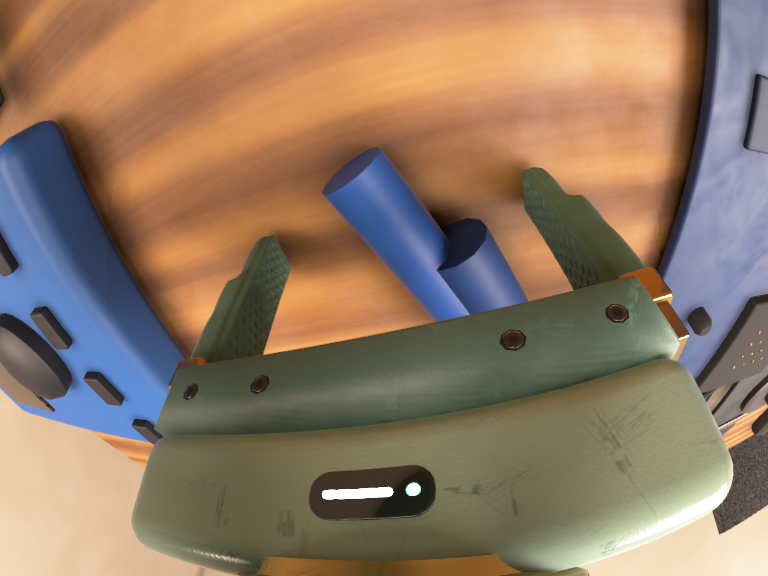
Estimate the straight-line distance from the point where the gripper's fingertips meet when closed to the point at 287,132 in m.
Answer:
0.059

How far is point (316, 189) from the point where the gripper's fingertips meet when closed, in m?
0.038

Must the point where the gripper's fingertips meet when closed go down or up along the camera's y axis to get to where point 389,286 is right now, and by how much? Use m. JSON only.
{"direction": "down", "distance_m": 0.029}

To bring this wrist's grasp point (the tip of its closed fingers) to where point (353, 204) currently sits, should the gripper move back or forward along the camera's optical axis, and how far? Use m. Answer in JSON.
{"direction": "back", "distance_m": 0.028}

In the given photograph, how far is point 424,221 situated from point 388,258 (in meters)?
0.020

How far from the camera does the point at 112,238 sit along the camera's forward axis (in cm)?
16.1

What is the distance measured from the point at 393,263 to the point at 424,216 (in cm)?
2.2

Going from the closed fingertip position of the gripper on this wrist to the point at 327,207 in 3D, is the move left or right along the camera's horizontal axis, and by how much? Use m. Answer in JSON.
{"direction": "left", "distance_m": 0.031}

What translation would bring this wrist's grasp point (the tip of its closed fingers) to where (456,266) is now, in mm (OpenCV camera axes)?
(22, 21, -15)

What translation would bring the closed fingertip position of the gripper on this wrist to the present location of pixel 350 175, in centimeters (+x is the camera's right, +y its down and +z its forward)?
(-1.8, -1.1, -2.8)

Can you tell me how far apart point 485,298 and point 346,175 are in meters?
0.076

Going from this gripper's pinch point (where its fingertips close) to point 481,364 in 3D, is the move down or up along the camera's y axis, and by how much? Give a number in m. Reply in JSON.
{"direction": "down", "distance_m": 0.042}

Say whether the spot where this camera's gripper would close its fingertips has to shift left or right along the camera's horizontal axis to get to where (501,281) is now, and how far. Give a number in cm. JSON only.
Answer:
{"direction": "right", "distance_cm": 4.4}

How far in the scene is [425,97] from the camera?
121 millimetres

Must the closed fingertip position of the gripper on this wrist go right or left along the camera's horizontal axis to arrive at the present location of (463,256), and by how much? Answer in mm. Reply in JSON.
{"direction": "right", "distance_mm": 25}

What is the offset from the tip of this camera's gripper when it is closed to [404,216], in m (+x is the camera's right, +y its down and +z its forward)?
(0.002, 0.003, -0.022)

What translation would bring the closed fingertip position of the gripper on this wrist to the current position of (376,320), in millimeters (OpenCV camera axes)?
(-10, 48, 48)

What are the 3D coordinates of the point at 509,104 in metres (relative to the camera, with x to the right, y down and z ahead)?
(0.050, -0.072, 0.120)

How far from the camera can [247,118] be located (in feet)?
0.410

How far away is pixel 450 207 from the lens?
15.2cm
